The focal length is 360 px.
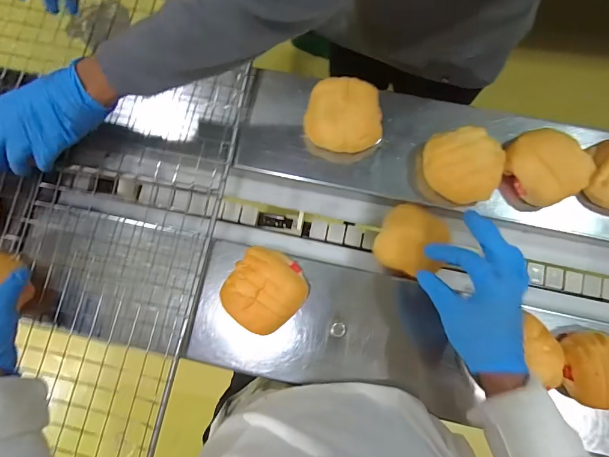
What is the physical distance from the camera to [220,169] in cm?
48.3

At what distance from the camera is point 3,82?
19.92 inches

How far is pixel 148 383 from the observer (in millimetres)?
432

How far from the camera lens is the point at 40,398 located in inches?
15.53

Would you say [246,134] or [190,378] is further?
[190,378]

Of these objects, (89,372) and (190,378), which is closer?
(89,372)

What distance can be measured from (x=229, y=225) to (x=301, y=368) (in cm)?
22.1

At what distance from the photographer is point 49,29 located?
1.757 feet

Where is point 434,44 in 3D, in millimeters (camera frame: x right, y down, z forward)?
(192, -271, 538)

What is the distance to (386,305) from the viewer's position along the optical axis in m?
0.47

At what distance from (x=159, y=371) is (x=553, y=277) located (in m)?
0.54

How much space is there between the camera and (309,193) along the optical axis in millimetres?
532

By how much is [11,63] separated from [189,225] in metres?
0.35

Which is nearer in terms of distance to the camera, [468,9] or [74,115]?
[74,115]

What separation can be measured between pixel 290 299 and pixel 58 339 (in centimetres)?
30.1

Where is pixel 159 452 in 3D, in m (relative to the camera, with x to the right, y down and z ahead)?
(-0.242, 0.372, 0.601)

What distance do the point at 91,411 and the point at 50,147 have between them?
320 mm

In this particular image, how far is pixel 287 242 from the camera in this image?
0.52 meters

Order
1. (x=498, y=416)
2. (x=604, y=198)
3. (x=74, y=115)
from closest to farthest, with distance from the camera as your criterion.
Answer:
(x=498, y=416)
(x=74, y=115)
(x=604, y=198)

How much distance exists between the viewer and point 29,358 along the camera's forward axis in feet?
1.46

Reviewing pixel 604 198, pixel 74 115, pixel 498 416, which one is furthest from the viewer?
pixel 604 198

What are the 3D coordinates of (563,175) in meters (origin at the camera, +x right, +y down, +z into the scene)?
(0.320, -0.065, 0.454)

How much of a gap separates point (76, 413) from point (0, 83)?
460 mm
